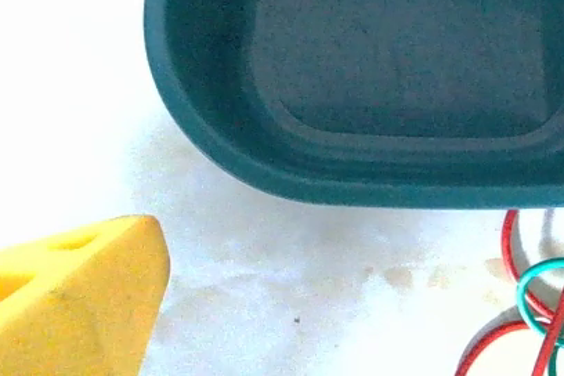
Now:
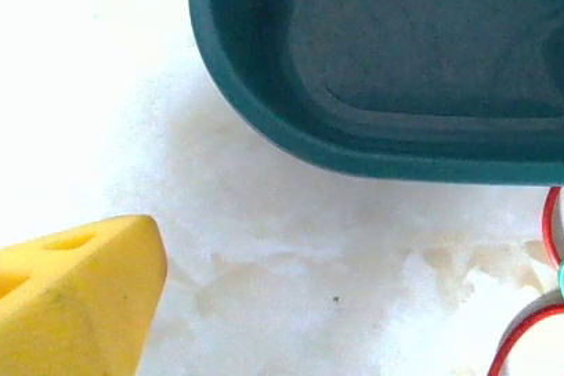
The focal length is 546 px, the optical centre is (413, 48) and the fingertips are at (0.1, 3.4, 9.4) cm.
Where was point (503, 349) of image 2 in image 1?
[463, 366]
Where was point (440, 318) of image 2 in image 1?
[400, 337]
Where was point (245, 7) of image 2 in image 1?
[203, 26]
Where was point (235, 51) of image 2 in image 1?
[191, 74]
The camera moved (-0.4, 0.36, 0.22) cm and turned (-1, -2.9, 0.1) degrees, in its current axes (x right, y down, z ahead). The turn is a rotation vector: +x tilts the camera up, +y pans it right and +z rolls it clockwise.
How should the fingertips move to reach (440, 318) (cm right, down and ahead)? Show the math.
Match in image 1: (400, 337)
Lens distortion: small
Corrected for the turn = (400, 337) rotated by (1, 2.9, -0.1) degrees = (428, 325)
Shift in x = 428 − 440 = -12 px
Pixels from centre = 428 − 413 = 15 px
Depth = (focal length × move right − pixels from centre × move ahead) / shift = (546 × (-0.4) − 15 × 0.22) / (-12) = (-218.4 − 3.3) / (-12) = -221.7 / (-12) = 18.5 cm
Right of the camera = (x − centre x) × depth / focal length = (440 − 413) × 18.5 / 546 = 0.9 cm
Down from the camera = (y − centre y) × depth / focal length = (318 − 48) × 18.5 / 546 = 9.1 cm
From the fingertips = (right, down, depth) − fingertips = (0.9, 9.1, 18.5) − (0.1, 3.4, 9.4) = (0.8, 5.7, 9.1) cm
Between the fingers? no
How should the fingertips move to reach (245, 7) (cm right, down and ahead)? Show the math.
Match in image 1: (203, 26)
Lens distortion: small
Corrected for the turn = (203, 26) rotated by (1, 2.9, -0.1) degrees = (234, 17)
Shift in x = 234 − 245 = -11 px
Pixels from centre = 234 − 413 = -179 px
Depth = (focal length × move right − pixels from centre × move ahead) / shift = (546 × (-0.4) − (-179) × 0.22) / (-11) = (-218.4 − (-39.38)) / (-11) = -179.02 / (-11) = 16.3 cm
Right of the camera = (x − centre x) × depth / focal length = (245 − 413) × 16.3 / 546 = -5.0 cm
Down from the camera = (y − centre y) × depth / focal length = (7 − 48) × 16.3 / 546 = -1.2 cm
From the fingertips = (right, down, depth) − fingertips = (-5.0, -1.2, 16.3) − (0.1, 3.4, 9.4) = (-5.1, -4.6, 6.9) cm
Between the fingers? no
